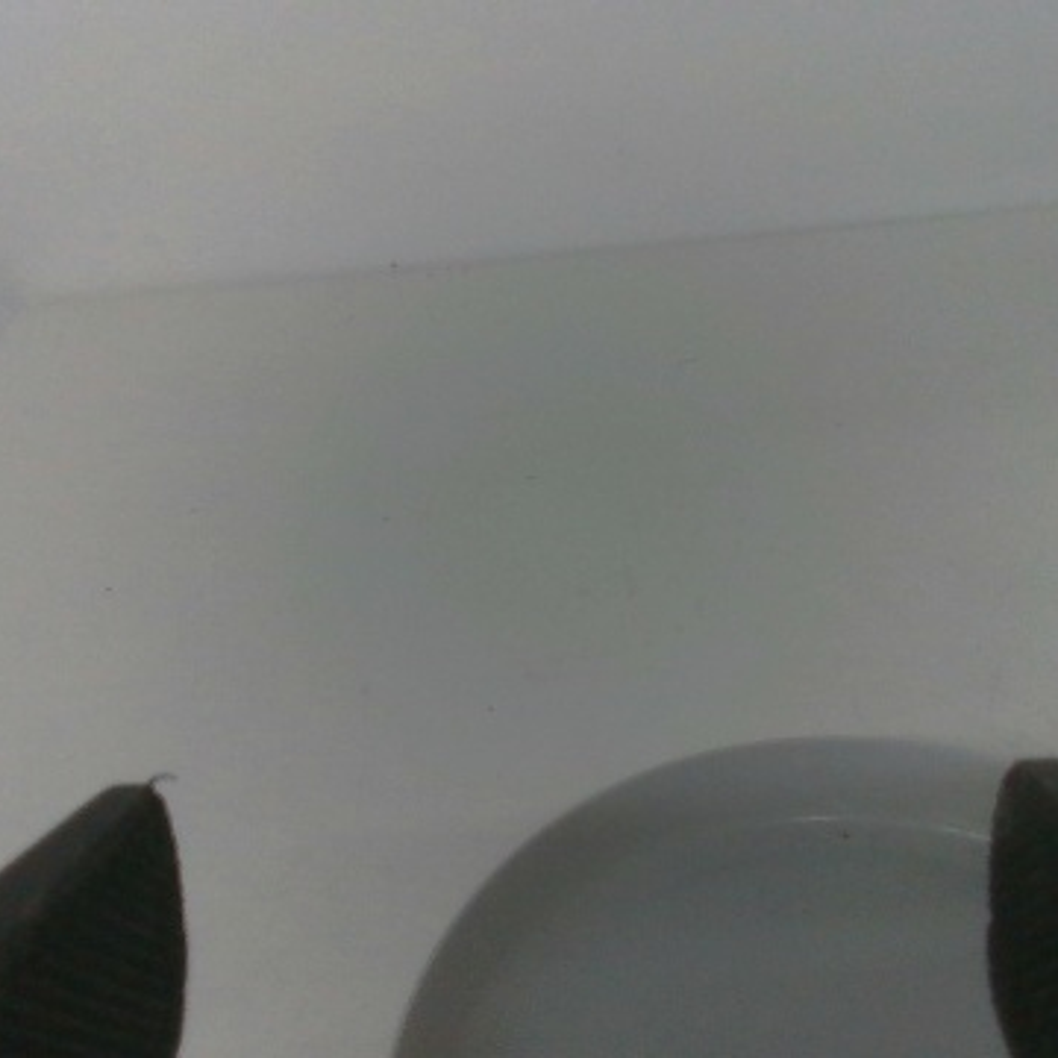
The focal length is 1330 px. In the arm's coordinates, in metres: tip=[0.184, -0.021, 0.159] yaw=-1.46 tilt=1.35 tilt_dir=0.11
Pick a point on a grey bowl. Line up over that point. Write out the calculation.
Grey bowl: pixel (736, 894)
Going straight down, the gripper lands: below the image
Gap right in the image ≈ 0.031 m
Gap up in the image ≈ 0.118 m
Image right, in the arm's axes = (cos(yaw), sin(yaw)) = (cos(-1.46), sin(-1.46)) = (0.111, -0.994)
Image up, in the arm's axes = (-sin(yaw), cos(yaw)) = (0.994, 0.111)
Move = gap right × image right + gap up × image up = 0.031 × (0.111, -0.994) + 0.118 × (0.994, 0.111) = (0.121, -0.018) m
Goal = tip + move = (0.184, -0.021) + (0.121, -0.018) = (0.305, -0.039) m
Distance to move = √(0.121² + (-0.018)²) = 0.122 m
Lined up before the move (within 0.02 m)? 0.122 ≥ 0.02, so no
